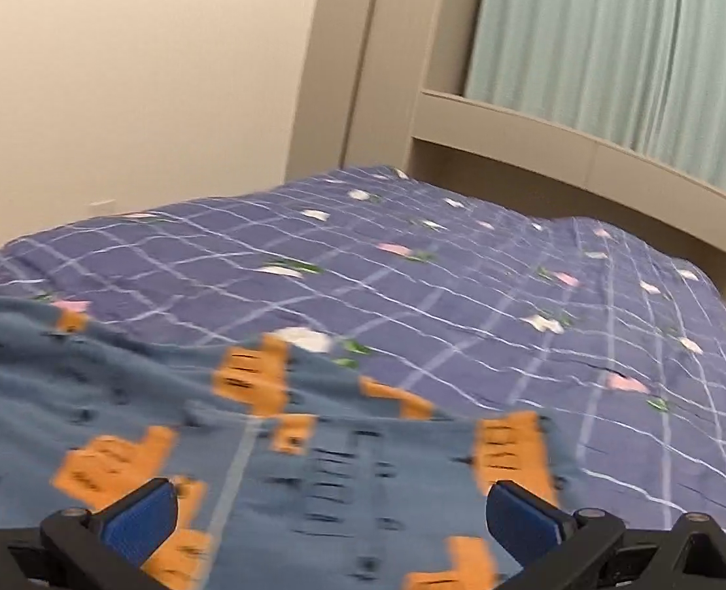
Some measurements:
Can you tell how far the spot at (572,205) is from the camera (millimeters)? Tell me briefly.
The estimated depth of the spot at (572,205) from the camera is 1763 mm.
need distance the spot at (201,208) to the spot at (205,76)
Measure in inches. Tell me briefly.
distance from the spot at (201,208) to the spot at (205,76) is roughly 44.1 in
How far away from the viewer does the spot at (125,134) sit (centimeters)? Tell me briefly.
The spot at (125,134) appears at a camera distance of 132.0 cm.
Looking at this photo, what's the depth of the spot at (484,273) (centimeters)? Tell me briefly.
Seen from the camera, the spot at (484,273) lies at a depth of 64.4 cm.
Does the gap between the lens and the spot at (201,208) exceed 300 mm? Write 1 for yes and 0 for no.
1
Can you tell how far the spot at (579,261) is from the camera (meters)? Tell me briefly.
Seen from the camera, the spot at (579,261) lies at a depth of 0.866 m.
